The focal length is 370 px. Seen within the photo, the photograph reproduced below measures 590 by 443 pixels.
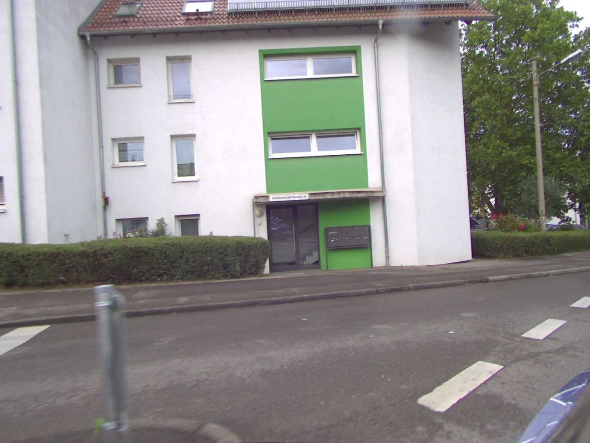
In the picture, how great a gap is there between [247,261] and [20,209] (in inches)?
247

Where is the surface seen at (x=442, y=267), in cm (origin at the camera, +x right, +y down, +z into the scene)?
(499, 149, 1285)

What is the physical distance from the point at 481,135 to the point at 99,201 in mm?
26833

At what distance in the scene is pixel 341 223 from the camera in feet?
43.7

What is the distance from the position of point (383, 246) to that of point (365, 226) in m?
1.04

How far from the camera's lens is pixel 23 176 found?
9.36 metres

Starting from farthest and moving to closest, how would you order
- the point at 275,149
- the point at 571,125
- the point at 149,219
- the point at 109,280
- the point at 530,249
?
the point at 571,125
the point at 530,249
the point at 275,149
the point at 149,219
the point at 109,280

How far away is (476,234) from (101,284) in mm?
15035

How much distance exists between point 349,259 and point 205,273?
544cm

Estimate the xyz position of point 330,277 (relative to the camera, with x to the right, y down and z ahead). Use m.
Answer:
(1.01, 1.51, 10.52)

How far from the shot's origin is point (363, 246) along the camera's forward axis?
13380 mm

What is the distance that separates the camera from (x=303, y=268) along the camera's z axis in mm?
13397

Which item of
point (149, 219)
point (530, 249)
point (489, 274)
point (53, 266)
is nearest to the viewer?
point (53, 266)

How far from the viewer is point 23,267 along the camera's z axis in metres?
8.56

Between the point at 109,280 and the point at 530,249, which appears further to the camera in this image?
the point at 530,249

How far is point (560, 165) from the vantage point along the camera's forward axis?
76.8 feet

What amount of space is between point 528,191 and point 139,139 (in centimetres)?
2167

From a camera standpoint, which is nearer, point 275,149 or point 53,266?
point 53,266

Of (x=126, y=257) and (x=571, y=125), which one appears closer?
(x=126, y=257)

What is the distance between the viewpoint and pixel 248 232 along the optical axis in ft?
42.6

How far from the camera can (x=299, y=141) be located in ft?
51.8

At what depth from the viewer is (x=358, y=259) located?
1337 cm

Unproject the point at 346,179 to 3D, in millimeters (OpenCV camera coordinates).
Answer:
(1824, -1442, 13297)
